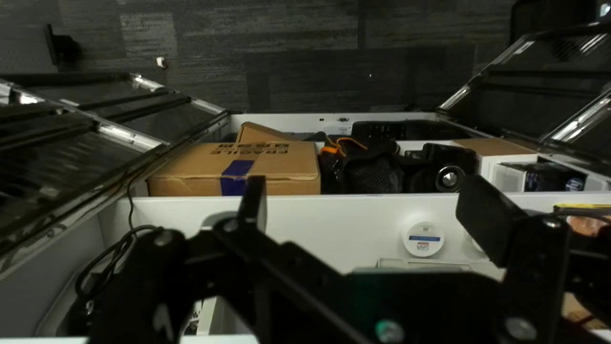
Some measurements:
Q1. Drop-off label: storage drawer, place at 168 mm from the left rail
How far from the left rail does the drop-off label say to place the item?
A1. The label says to place it 168 mm from the left rail.

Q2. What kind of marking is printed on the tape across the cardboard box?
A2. Dark capital lettering

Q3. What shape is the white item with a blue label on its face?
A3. It is round, like a disc or a lid.

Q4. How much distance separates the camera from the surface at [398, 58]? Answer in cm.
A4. Estimated at 134.2 cm.

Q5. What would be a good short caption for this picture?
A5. Open drawer of boxes and gear

